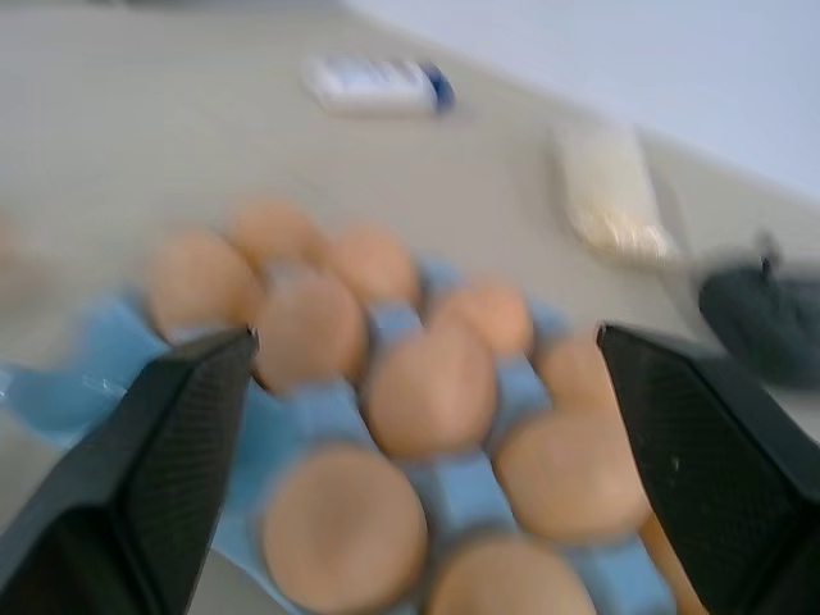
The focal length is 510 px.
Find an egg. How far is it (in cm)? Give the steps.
Pixel: (342, 524)
Edge pixels: (263, 529), (426, 529)
Size in the image = 426 - 263 = 163 px
True size ≈ 4.3 cm
Distance = focal length × true size / size in the image = 510 × 4.3 / 163 = 13.5 cm
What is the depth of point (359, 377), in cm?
18.4
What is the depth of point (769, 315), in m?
0.265
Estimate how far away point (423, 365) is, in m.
0.175
